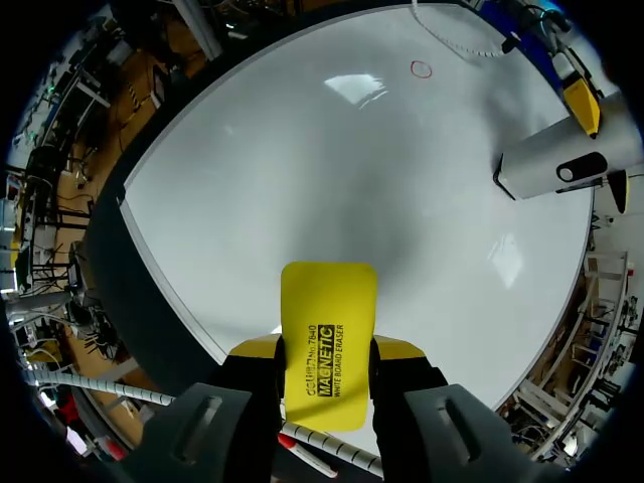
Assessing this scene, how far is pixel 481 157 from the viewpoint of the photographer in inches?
6.69

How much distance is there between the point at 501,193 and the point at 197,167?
320 mm

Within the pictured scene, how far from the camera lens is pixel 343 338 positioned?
3.55 inches

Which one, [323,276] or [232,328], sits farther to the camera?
[232,328]

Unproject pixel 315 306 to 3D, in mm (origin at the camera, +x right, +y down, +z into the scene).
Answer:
(-5, 27, 92)

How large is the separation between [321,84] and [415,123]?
103 millimetres

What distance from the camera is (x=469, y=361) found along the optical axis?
0.168m

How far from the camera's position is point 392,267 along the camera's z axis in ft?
0.555

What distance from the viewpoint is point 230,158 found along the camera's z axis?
0.171 metres

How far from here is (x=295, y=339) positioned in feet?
0.296

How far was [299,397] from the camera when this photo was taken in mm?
88

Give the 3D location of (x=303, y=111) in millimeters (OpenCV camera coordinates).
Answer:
(-23, -128, 171)

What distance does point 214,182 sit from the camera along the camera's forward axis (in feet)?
0.559

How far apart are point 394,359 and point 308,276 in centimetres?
5.4

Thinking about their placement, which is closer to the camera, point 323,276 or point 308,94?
point 323,276

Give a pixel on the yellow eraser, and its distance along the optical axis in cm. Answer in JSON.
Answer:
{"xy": [329, 343], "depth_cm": 9.0}

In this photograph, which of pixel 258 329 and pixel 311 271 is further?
pixel 258 329

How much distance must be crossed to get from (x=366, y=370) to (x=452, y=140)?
21.7cm
